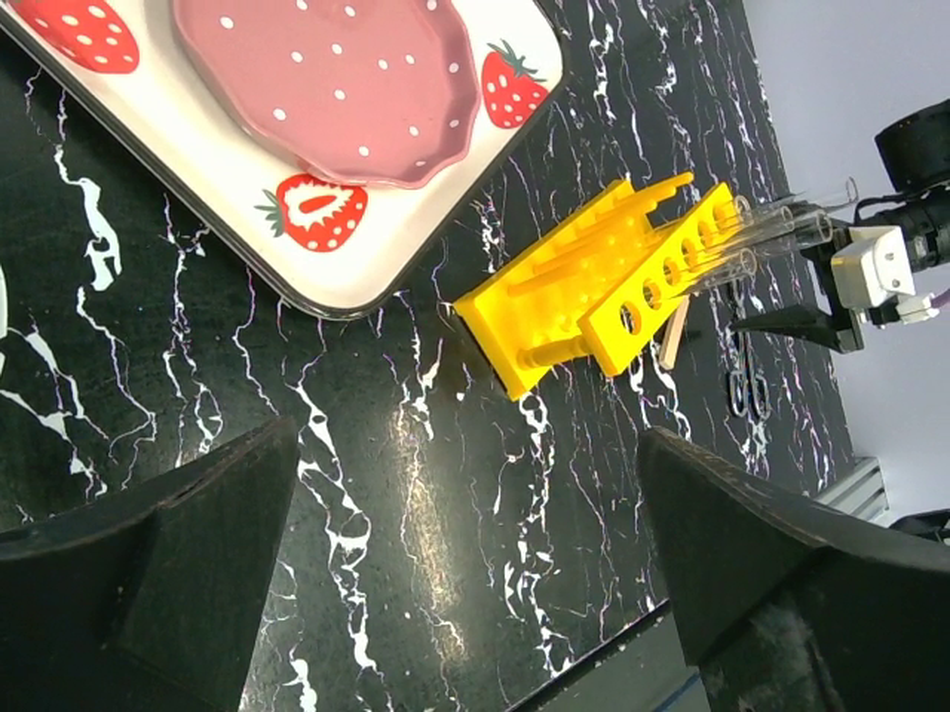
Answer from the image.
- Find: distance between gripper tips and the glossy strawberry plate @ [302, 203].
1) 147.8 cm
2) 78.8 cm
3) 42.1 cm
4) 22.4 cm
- 4) 22.4 cm
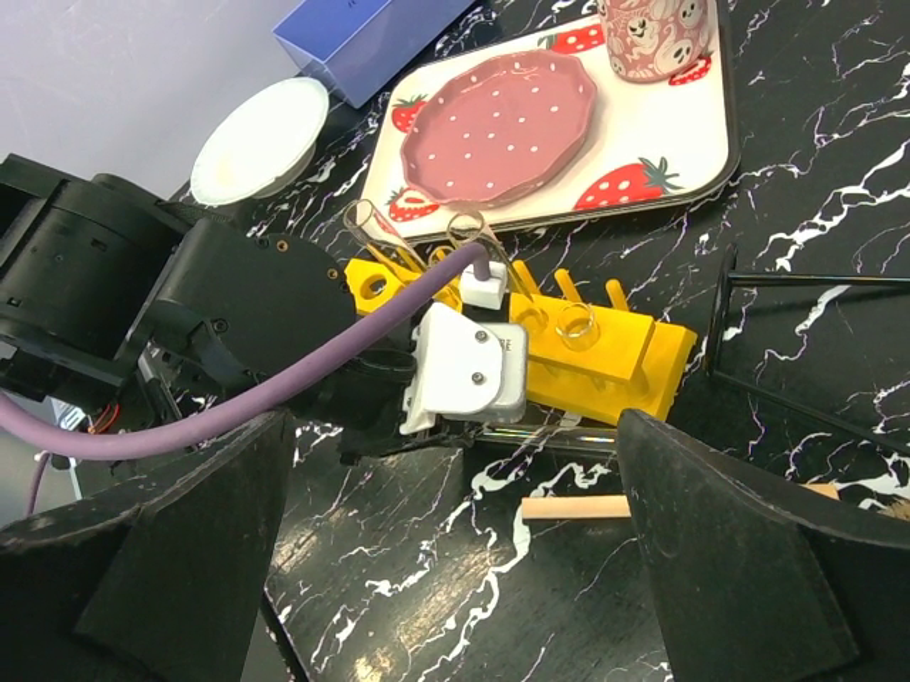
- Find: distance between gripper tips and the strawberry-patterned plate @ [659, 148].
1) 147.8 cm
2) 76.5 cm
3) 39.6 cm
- 3) 39.6 cm
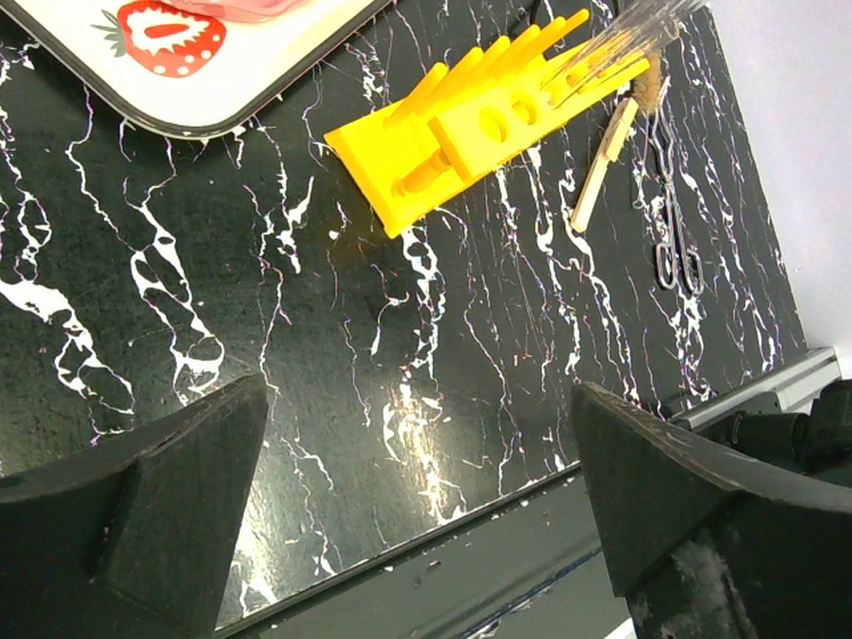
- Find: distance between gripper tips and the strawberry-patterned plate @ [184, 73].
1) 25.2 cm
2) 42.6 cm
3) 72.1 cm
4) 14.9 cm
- 1) 25.2 cm
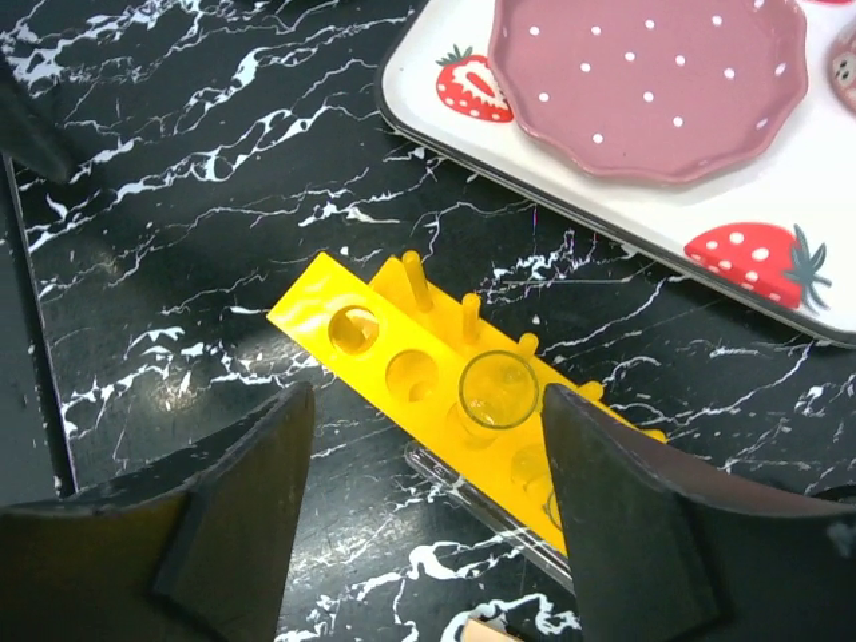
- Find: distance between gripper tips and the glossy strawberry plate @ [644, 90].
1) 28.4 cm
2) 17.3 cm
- 1) 28.4 cm
